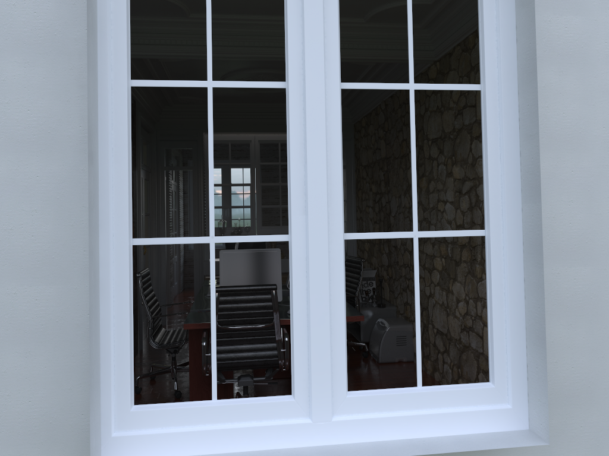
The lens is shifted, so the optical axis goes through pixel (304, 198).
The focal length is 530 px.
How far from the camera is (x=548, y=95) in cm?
212

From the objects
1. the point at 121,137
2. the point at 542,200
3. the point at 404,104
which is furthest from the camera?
the point at 404,104

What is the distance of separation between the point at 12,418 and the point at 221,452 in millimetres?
739

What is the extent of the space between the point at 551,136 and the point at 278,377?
3.47 m

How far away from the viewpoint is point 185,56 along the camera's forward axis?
4296mm

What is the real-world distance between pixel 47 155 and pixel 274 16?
2557mm

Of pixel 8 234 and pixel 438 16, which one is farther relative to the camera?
pixel 438 16

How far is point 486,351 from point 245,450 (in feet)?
7.96

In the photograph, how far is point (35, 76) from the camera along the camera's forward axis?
187 centimetres

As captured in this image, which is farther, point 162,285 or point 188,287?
point 188,287

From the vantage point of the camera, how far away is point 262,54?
4282mm

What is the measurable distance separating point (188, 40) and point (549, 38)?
9.42 ft

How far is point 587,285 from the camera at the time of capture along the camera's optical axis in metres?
2.12

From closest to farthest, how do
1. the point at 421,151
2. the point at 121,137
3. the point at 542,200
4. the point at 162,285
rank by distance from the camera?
the point at 121,137 < the point at 542,200 < the point at 421,151 < the point at 162,285

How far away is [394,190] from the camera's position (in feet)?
18.9

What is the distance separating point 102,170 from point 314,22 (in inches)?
35.2

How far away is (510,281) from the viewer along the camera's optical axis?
1.93m

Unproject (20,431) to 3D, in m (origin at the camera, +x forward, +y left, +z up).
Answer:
(1.82, 0.98, -0.81)

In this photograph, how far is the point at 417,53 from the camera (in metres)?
4.42

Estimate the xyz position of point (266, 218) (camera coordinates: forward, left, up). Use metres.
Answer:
(7.80, 0.56, -0.29)

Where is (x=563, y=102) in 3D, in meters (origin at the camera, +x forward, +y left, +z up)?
(2.13, -1.05, 0.39)

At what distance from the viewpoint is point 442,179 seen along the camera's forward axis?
4414 mm
